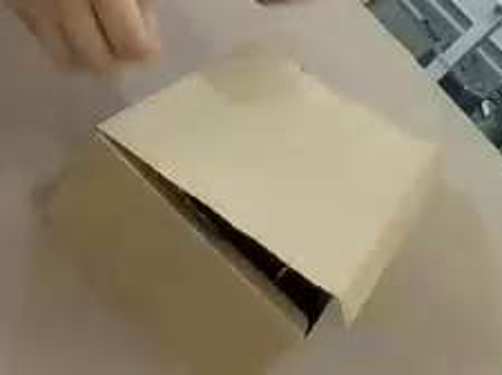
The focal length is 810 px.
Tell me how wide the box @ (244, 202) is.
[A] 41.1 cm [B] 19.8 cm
B
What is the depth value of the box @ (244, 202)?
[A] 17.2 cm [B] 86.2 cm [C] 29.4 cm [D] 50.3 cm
D
